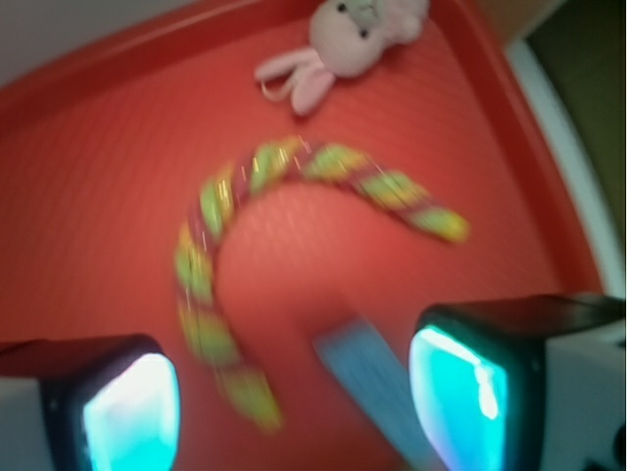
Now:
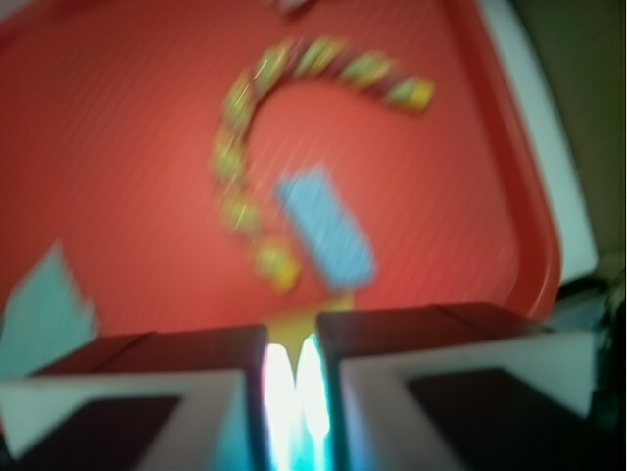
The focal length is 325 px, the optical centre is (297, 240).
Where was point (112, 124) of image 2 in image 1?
[107, 281]
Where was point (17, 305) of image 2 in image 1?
out of view
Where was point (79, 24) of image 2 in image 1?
[42, 151]
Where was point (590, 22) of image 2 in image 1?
out of view
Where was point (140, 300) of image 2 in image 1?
out of view
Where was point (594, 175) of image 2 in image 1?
out of view
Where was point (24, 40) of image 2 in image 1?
out of view
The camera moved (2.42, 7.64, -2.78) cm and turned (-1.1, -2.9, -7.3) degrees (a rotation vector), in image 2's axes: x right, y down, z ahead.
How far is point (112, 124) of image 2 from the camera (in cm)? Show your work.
Match in image 1: (107, 281)
Lens distortion: too large to triangulate
Depth by eye ≈ 19.1 cm
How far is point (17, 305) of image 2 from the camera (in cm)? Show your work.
Match in image 1: out of view, so can't triangulate
Depth by eye ≈ 18.0 cm
